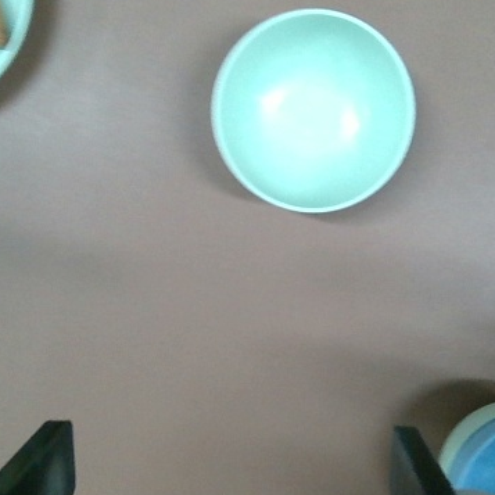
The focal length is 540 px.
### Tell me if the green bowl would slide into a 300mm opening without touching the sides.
Yep.

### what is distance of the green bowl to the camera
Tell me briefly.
From the viewpoint of this photo, the green bowl is 404mm away.

